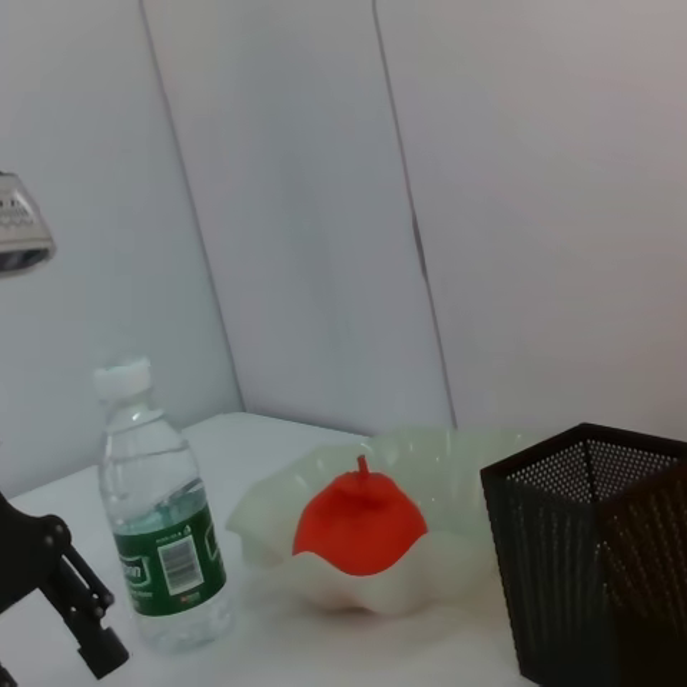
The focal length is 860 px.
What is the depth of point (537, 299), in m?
0.63
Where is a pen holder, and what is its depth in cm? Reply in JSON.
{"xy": [603, 523], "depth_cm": 35.6}
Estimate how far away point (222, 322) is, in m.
1.08
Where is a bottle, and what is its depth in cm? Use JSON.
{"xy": [150, 485], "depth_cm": 51.4}
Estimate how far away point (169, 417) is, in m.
1.05
